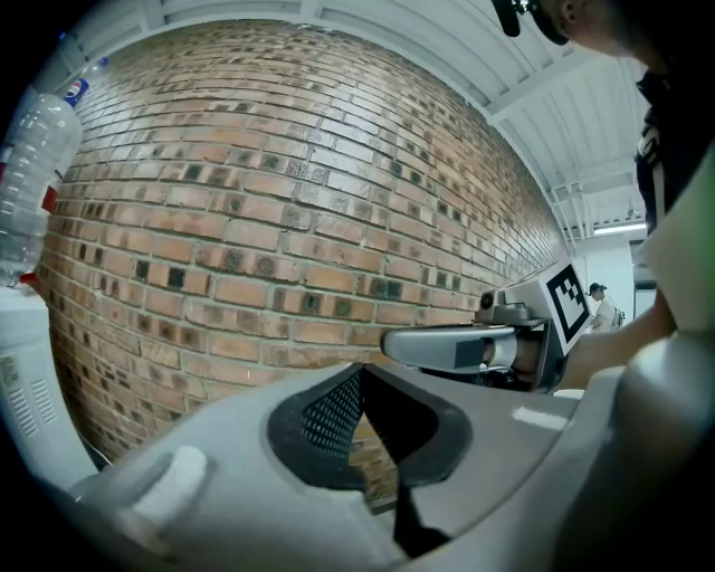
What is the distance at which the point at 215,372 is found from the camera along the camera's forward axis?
272 millimetres

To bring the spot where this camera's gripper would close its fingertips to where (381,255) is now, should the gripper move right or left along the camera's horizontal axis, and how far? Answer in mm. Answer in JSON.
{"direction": "right", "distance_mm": 44}

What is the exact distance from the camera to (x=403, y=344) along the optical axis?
0.117 metres

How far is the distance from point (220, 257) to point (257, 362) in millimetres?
233

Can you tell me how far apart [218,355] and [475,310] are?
78.1 centimetres

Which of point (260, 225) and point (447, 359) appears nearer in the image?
point (447, 359)

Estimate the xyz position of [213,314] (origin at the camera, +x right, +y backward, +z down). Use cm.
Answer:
(-30.0, -27.9, 6.5)

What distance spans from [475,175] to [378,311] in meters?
0.751

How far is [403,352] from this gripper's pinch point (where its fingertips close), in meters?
0.025

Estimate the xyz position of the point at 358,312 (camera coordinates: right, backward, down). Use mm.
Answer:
(-6, -390, 69)

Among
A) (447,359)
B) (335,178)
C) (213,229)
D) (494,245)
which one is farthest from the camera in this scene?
(494,245)

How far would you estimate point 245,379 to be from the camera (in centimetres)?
29.5

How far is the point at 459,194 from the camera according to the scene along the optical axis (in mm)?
541

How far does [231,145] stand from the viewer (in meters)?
0.280

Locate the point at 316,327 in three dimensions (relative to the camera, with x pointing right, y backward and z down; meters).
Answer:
(-0.096, -0.356, 0.099)

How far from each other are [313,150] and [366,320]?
0.447m

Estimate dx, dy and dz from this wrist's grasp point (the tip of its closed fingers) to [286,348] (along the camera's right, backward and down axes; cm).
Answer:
(-16.6, -22.1, 8.7)

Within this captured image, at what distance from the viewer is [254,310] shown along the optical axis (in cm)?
31.0

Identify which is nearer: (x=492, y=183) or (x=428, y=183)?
(x=428, y=183)

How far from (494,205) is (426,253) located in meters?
0.569

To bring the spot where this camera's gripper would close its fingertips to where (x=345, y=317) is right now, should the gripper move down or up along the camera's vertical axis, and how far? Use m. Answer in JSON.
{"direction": "down", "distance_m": 0.027}

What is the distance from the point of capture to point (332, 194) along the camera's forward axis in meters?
0.371

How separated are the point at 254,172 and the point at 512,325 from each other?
0.503 meters

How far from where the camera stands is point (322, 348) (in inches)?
14.16

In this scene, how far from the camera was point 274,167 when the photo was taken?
321mm

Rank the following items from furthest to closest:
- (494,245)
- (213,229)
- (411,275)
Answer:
(494,245), (411,275), (213,229)

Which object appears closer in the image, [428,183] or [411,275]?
[411,275]
